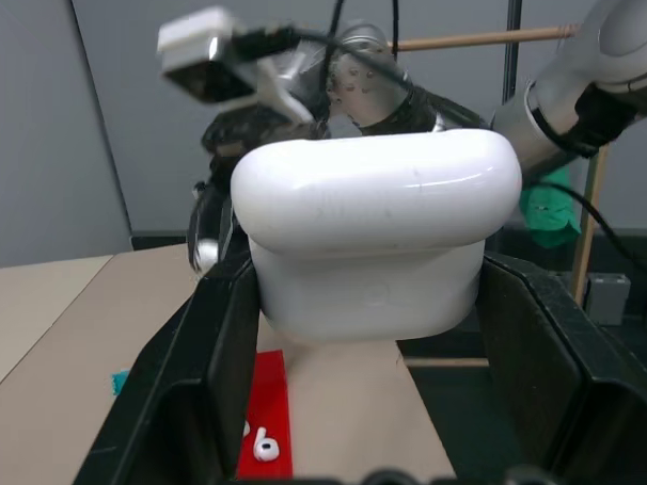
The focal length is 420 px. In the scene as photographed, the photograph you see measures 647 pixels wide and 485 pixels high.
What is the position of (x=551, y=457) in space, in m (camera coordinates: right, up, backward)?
(0.035, -0.033, -0.064)

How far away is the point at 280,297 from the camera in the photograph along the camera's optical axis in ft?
0.30

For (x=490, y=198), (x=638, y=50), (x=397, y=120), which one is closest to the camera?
(x=490, y=198)

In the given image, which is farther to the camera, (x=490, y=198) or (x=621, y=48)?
(x=621, y=48)

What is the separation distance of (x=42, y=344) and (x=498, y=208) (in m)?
0.49

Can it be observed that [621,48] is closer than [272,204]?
No

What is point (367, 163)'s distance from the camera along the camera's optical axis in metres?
0.07

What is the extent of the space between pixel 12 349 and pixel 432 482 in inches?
19.71

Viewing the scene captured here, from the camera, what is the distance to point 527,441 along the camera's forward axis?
2.69 inches

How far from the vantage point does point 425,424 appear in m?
0.28

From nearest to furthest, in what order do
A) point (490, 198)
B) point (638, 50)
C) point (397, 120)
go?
point (490, 198) < point (638, 50) < point (397, 120)

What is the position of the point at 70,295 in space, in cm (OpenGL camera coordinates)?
(-31.6, -6.7, -52.0)

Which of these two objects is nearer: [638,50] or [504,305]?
[504,305]

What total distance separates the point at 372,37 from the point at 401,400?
0.27m

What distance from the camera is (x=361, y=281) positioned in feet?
0.28

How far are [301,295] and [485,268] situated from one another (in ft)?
0.13

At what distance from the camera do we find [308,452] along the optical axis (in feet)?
0.90

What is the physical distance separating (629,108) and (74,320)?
1.792 feet

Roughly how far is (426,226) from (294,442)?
9.97 inches

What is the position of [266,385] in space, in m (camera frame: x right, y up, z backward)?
(-0.045, -0.114, -0.332)

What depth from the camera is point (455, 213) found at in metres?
0.07

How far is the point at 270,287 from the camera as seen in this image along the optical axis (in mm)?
91

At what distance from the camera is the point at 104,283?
1.802 feet
